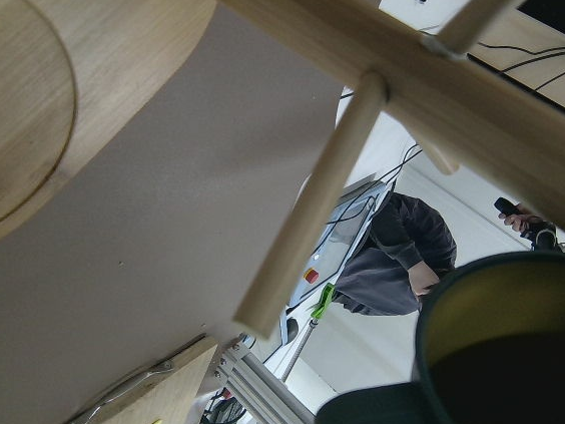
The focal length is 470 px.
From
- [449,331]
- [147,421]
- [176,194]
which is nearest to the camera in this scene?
[449,331]

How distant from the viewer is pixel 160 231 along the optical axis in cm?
33.3

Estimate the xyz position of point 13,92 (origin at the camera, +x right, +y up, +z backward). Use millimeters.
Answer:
(-103, 46, -183)

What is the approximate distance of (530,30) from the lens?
0.811 metres

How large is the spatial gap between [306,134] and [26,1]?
0.266 meters

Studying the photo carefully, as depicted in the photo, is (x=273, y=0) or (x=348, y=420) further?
(x=273, y=0)

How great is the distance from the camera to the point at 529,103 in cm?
11.8

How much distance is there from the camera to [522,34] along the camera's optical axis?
0.824 m

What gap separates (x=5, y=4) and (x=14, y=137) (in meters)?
0.055

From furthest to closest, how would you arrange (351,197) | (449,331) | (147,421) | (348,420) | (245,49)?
(351,197) > (147,421) > (245,49) > (449,331) > (348,420)

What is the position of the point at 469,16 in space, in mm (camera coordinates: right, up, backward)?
(49, 51, -122)

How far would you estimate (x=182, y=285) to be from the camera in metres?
0.412

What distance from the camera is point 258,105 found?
1.073 feet

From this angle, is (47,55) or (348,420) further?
(47,55)

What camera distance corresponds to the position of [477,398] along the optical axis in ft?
0.505

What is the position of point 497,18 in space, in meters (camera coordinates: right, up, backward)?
(0.056, 0.050, -0.120)

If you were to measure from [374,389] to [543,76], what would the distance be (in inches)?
35.17

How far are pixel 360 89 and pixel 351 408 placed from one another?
8.6cm

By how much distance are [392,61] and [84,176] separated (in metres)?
0.180

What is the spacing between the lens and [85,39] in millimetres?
192

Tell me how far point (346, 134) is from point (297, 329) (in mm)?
1210

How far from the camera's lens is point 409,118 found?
0.436ft
